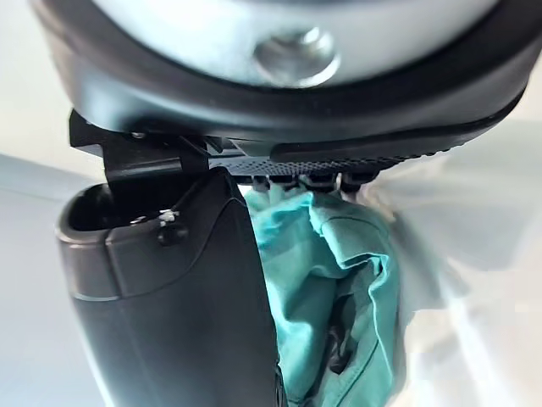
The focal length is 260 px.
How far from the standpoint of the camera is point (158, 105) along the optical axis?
54 mm

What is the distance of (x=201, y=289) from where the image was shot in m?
0.059

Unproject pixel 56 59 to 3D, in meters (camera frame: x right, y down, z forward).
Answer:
(-0.045, -0.030, 0.052)

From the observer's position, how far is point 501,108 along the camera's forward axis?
0.205ft

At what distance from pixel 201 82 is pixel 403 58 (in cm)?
4.0

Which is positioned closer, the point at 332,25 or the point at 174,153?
the point at 332,25

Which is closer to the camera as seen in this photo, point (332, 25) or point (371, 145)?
point (332, 25)

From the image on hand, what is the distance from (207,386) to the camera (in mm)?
63

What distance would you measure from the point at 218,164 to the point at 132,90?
39 millimetres

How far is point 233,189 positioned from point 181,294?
1.24 inches

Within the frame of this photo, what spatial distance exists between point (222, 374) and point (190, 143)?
6.0 centimetres

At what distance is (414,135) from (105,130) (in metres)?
0.079

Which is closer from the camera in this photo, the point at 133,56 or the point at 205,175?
the point at 133,56

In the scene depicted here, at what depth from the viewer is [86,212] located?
62 mm

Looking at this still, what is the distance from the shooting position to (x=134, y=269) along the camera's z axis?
4.9cm

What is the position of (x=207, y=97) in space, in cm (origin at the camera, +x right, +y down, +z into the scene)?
(-1.4, -2.3, 5.3)

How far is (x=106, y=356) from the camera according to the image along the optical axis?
0.054 meters

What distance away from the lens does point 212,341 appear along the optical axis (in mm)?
63

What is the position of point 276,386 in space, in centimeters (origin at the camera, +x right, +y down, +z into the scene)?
(0.0, 6.1, 8.8)

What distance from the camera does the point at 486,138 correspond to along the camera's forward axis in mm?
124

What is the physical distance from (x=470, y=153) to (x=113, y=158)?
0.502 feet
